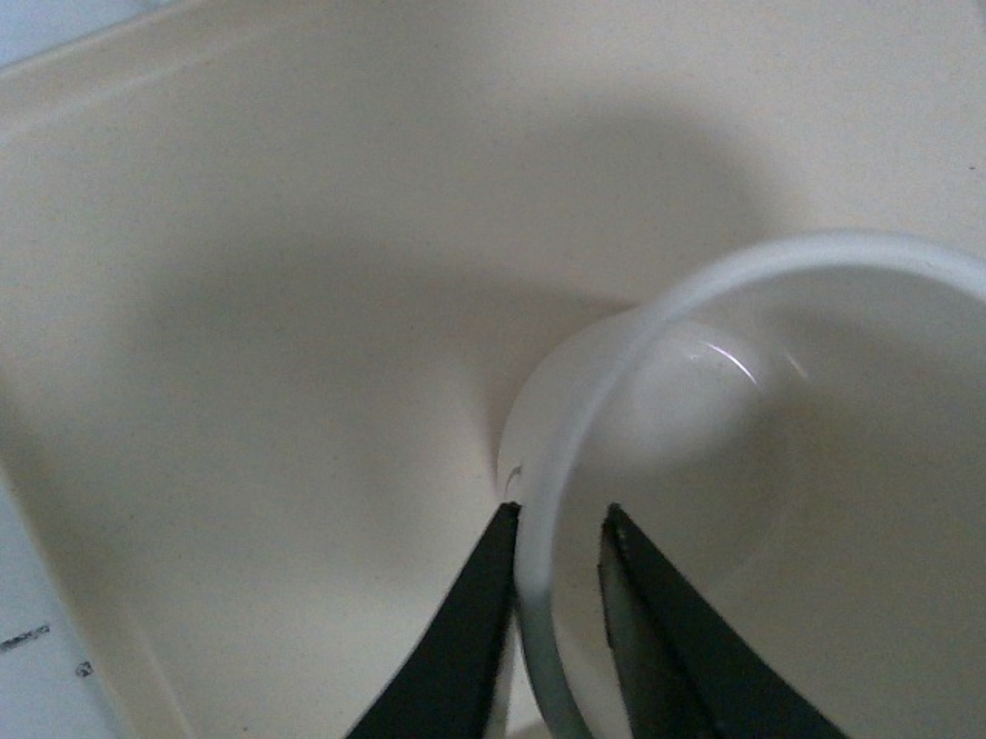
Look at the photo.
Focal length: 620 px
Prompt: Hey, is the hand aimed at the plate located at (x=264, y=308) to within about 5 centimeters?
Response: No.

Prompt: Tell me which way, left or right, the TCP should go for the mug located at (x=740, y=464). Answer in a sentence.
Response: The lateral correction needed for the mug located at (x=740, y=464) is to the right.

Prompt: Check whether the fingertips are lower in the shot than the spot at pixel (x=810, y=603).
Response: No.

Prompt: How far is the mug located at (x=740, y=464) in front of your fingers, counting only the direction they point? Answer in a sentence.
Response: In the gripper's forward direction, the gap from the tips to the mug located at (x=740, y=464) measures 5.4 centimeters.

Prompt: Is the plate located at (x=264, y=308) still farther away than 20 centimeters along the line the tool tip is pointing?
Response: No.

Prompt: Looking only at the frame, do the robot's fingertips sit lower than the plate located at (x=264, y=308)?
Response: Yes.

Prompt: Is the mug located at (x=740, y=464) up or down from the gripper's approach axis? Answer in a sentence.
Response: To aim directly at the mug located at (x=740, y=464), the end effector must shift, in its own frame, down.

